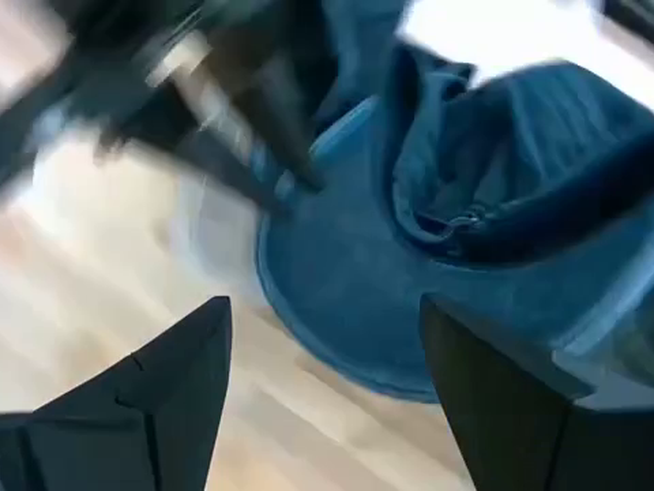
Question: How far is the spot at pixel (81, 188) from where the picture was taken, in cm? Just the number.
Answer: 34.0

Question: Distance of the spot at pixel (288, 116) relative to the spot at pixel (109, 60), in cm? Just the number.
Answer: 6.6

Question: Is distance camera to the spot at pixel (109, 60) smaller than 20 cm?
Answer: yes

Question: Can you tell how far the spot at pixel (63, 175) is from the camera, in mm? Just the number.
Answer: 340

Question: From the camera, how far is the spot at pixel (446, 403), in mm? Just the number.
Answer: 96

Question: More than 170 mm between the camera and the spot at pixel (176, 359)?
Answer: no

